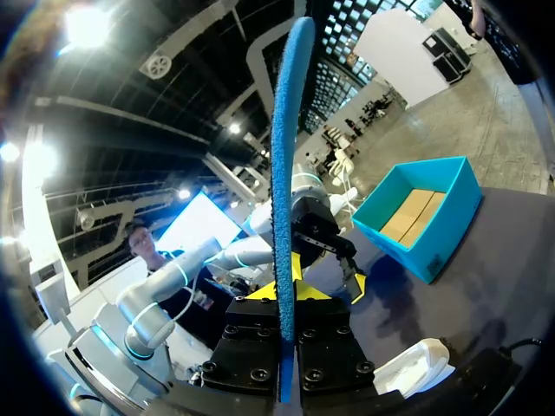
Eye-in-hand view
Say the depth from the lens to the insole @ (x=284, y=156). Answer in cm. 6.3 cm.
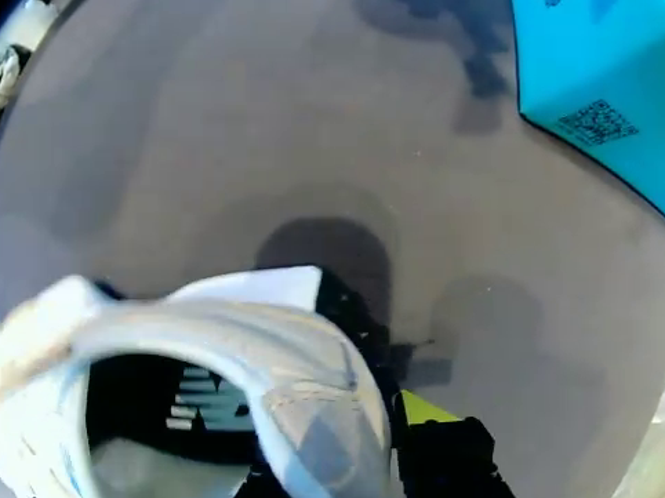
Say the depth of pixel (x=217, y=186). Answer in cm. 15.0 cm.
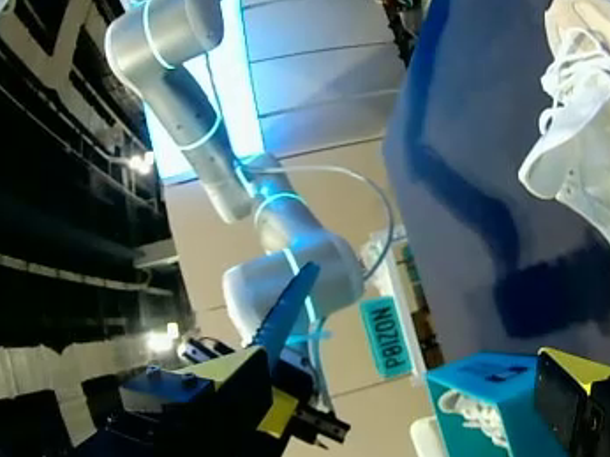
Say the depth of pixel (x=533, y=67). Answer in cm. 34.9 cm.
